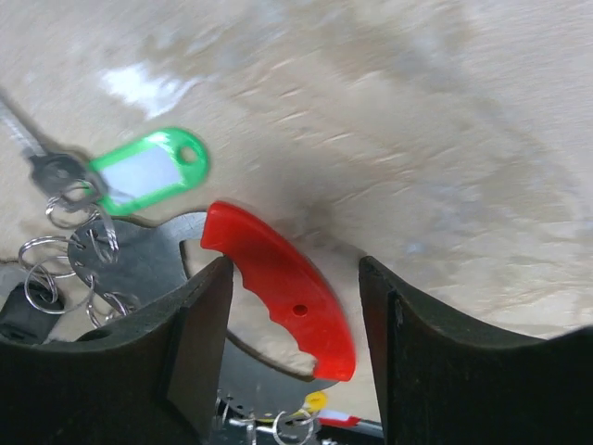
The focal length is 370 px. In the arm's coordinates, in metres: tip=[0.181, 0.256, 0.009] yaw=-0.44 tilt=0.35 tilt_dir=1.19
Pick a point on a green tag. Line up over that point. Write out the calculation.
Green tag: pixel (163, 164)
Going straight down, the gripper lands at: (299, 265)
Gap right in the picture ≈ -0.046 m
Gap up in the picture ≈ 0.044 m
Picture right, in the arm's axes = (cos(yaw), sin(yaw)) = (cos(-0.44), sin(-0.44)) = (0.905, -0.426)
Picture up, in the arm's axes = (-sin(yaw), cos(yaw)) = (0.426, 0.905)
Move = gap right · picture right + gap up · picture up = -0.046 · (0.905, -0.426) + 0.044 · (0.426, 0.905) = (-0.023, 0.059) m
Target = tip + move = (0.181, 0.256) + (-0.023, 0.059) = (0.158, 0.315) m
Length of the move = √((-0.023)² + 0.059²) = 0.063 m
Lined up to begin with (within 0.02 m)? 0.063 ≥ 0.02, so no
